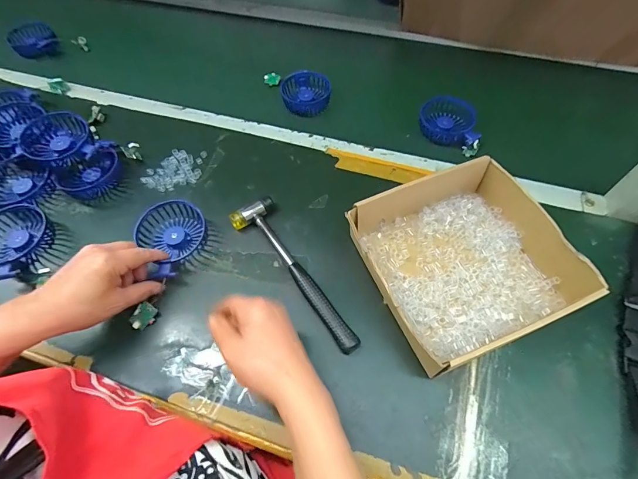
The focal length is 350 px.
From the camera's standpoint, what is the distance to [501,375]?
1.270 feet

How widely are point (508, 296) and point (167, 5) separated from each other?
2.993 ft

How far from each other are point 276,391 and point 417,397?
16.2 cm

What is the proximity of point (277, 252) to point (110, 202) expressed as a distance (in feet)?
0.861

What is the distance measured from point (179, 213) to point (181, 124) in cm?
18.9

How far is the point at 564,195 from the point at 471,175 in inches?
6.18

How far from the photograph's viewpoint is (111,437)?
260mm

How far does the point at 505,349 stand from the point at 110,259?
44.0 centimetres

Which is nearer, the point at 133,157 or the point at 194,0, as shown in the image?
the point at 133,157

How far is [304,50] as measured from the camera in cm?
80.5

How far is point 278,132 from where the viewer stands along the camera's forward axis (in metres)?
0.577

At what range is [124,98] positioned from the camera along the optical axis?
61.4cm

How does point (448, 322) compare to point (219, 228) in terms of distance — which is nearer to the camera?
point (448, 322)

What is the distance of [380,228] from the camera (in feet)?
1.543

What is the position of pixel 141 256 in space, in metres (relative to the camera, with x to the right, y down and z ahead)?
(-0.204, 0.020, 0.403)

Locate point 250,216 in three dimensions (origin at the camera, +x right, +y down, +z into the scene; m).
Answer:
(-0.093, -0.031, 0.479)

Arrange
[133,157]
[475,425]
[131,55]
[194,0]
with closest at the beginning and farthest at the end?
[475,425]
[133,157]
[194,0]
[131,55]

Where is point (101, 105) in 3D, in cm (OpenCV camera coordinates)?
(-36.1, -22.2, 58.6)

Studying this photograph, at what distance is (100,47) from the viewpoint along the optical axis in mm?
897

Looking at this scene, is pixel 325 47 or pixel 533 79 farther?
pixel 325 47

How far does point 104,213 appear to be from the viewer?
0.510 m

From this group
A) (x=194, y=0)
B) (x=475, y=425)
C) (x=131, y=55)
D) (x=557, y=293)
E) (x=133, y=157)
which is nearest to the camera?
(x=475, y=425)

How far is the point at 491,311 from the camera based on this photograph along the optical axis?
0.409 m
